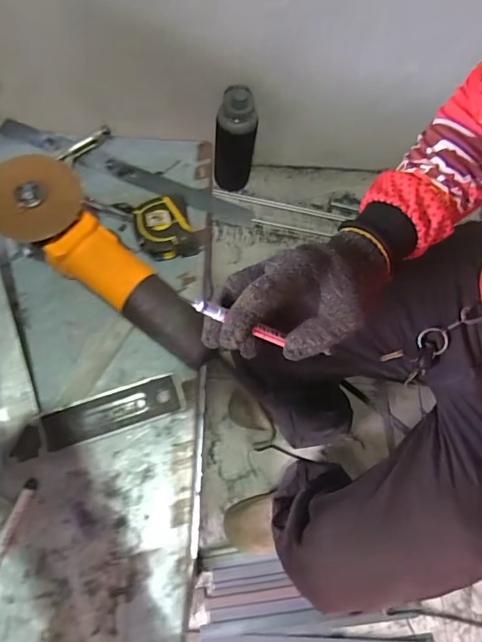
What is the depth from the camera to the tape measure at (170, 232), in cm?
54.9
